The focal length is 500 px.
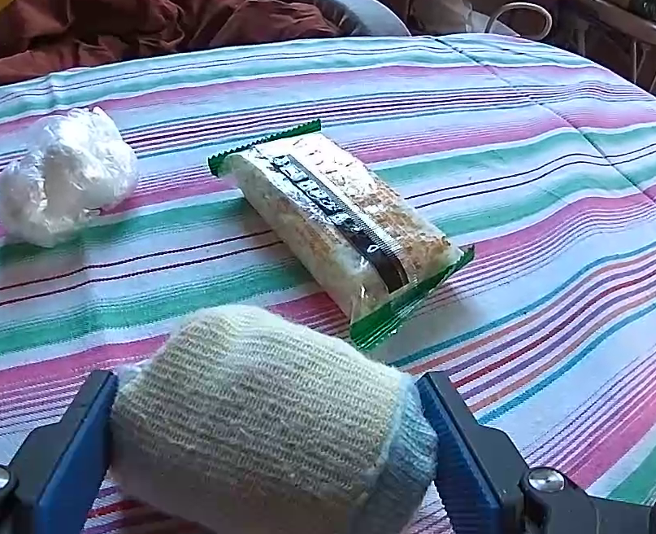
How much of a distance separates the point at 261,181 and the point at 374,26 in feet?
1.262

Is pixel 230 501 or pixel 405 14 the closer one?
pixel 230 501

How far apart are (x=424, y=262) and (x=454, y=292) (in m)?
0.022

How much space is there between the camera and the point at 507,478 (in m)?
0.081

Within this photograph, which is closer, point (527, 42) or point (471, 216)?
point (471, 216)

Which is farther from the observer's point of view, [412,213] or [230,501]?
[412,213]

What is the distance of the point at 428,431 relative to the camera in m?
0.102

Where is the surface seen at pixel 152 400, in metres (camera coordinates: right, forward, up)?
(-0.037, 0.099, -0.029)

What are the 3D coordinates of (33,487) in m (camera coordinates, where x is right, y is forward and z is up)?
(-0.048, 0.068, -0.038)

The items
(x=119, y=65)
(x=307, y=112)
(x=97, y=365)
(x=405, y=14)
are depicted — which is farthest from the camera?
(x=405, y=14)

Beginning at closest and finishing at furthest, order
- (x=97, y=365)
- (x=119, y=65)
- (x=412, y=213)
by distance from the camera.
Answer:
(x=97, y=365) < (x=412, y=213) < (x=119, y=65)

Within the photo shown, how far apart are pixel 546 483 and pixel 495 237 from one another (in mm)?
152

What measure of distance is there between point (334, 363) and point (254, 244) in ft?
0.316

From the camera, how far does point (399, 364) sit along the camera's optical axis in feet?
0.524

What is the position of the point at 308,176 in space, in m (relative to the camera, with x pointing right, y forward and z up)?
(-0.007, 0.195, 0.036)

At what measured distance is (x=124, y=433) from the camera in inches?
3.81

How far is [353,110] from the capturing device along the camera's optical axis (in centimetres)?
28.8

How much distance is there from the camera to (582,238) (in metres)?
0.226

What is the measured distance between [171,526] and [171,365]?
4.6 cm

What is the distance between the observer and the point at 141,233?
7.42 inches

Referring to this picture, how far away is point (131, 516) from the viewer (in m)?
0.110

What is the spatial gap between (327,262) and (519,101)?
0.255m

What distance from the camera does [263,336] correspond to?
11.0 centimetres
